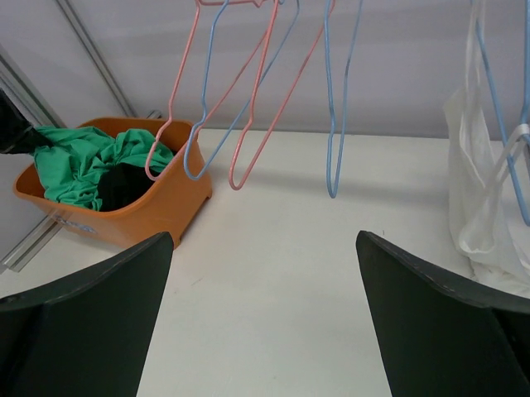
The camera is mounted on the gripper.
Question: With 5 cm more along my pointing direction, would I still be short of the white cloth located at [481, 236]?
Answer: Yes.

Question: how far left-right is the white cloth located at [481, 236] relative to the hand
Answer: Looks like 24.2 cm right.

